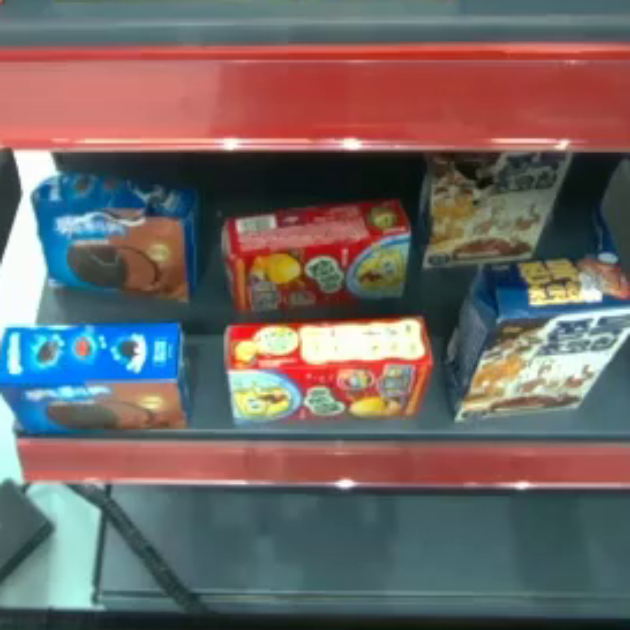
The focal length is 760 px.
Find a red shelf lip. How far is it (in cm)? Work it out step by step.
Pixel: (305, 98)
Edge pixels: (347, 47), (347, 148)
Size in pixels = 148 - 47 = 101 px
Physical size ≈ 3.9 cm
Depth = focal length · physical size / size in pixels = 760 · 3.9 / 101 = 29.3 cm
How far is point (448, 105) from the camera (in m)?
0.28
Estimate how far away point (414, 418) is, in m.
0.59
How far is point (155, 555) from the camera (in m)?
0.91
